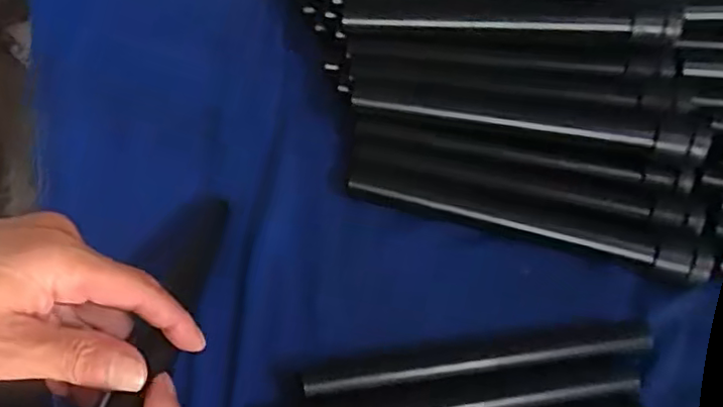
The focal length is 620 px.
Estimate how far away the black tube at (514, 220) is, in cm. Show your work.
Edge pixels: (351, 172), (713, 269)
Real size ≈ 26.3 cm
Size in pixels = √((713 - 351)² + (269 - 172)²) = 375 px
Distance = focal length × real size / size in pixels = 620 × 26.3 / 375 = 43.5 cm
